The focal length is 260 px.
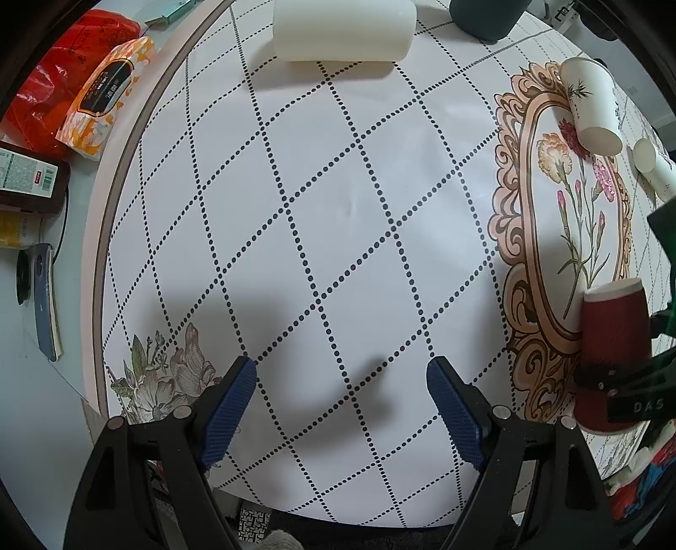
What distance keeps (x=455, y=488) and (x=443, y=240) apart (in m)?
0.250

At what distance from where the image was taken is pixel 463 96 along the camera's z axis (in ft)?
0.576

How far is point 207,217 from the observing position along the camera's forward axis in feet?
0.623

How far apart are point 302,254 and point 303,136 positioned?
99 millimetres

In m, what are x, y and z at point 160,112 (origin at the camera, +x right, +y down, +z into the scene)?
(-0.202, -0.193, 0.188)

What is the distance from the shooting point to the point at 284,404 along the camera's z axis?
0.192m

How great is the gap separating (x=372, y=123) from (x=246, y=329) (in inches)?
7.65

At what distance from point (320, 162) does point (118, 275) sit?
23.3 cm

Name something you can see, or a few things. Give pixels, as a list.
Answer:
- red bag (63, 80)
- orange packet (105, 97)
- dark container (485, 16)
- phone (42, 296)
- white roll (342, 30)

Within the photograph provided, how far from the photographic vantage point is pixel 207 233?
0.624 feet

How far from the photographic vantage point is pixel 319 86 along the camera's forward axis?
0.595 ft

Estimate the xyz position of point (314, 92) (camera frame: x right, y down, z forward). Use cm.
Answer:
(-2.3, -17.0, 18.2)

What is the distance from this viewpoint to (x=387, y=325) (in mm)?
187

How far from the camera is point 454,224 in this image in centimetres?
18.3

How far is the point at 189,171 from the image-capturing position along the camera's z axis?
0.189 meters
